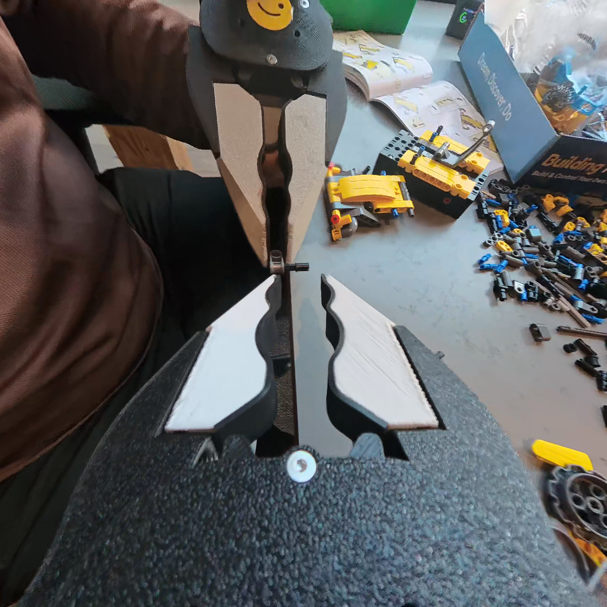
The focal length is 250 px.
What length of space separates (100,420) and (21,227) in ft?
0.552

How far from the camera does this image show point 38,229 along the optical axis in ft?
0.559

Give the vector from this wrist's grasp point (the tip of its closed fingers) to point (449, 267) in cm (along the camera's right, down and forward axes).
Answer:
(13.6, -1.9, 8.4)

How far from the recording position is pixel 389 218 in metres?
0.257

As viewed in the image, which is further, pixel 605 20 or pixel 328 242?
pixel 605 20

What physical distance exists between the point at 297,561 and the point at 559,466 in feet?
0.696

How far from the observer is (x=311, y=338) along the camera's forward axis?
0.193 metres

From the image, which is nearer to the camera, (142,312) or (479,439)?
(479,439)

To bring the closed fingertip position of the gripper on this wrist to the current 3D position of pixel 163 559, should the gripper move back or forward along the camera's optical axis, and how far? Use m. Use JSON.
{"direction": "back", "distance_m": 0.113}

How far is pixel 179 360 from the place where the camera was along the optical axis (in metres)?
0.081

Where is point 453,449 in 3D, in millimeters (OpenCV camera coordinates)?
(34, 34, 59)

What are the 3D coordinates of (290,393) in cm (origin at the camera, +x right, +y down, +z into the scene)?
(-1.0, 6.7, 19.0)

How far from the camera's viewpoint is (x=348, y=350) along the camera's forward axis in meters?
0.086

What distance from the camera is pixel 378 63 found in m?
0.360

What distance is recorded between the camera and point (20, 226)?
0.161m

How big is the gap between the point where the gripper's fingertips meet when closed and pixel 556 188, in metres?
0.345

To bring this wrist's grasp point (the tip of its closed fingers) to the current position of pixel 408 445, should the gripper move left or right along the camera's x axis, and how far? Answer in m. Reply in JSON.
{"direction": "right", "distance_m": 0.025}

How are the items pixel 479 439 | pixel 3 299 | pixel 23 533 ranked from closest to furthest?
pixel 479 439 < pixel 3 299 < pixel 23 533

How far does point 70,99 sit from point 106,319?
1.033ft

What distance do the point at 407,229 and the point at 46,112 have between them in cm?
45.3

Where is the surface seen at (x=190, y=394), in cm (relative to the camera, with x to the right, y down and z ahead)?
(-3.1, 2.5, 7.0)

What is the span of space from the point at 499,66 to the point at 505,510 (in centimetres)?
50.0

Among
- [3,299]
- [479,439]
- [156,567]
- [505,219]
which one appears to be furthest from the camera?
[505,219]

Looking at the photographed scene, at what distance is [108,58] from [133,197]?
0.151 meters

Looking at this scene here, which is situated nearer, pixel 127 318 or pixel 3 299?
pixel 3 299

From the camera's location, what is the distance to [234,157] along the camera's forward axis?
0.457 ft

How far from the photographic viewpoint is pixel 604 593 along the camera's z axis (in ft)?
0.440
